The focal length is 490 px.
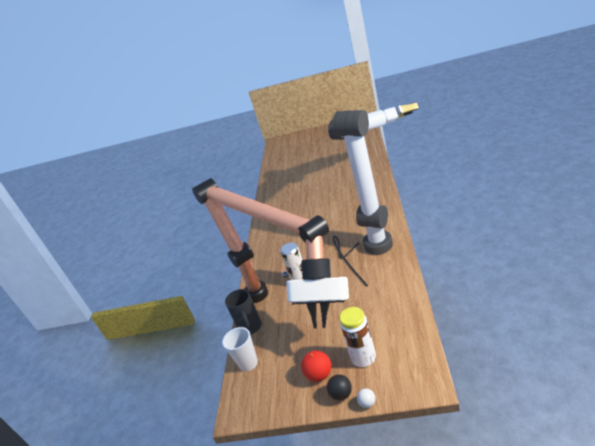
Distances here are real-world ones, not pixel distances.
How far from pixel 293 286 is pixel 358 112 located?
0.469 metres

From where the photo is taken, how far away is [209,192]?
1294mm

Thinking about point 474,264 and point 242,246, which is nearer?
point 242,246

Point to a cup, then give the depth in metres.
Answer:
(244, 352), 1.194 metres

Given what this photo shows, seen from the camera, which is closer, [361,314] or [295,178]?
[361,314]

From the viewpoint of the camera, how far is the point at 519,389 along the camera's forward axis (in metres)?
1.994

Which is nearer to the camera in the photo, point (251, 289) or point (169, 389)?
point (251, 289)

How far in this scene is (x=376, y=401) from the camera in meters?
1.072

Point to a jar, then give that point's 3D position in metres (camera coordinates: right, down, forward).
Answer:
[357, 336], at (0.135, 0.256, 1.092)

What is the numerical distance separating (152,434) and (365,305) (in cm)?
152.0

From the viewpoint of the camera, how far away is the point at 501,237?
2761 mm

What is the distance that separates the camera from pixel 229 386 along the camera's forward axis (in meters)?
1.217

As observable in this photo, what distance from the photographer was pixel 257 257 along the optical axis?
64.13 inches

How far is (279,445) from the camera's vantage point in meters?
2.074

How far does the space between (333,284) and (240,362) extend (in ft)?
1.046

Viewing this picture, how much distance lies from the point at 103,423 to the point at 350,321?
1.895 m

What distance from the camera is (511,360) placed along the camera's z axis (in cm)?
211.3

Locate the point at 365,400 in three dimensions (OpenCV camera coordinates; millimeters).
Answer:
(147, 381, 1044)

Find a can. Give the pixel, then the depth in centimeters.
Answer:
[292,260], 139.1 centimeters

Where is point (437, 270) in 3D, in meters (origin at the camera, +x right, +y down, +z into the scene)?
(0.771, 0.264, 2.678)
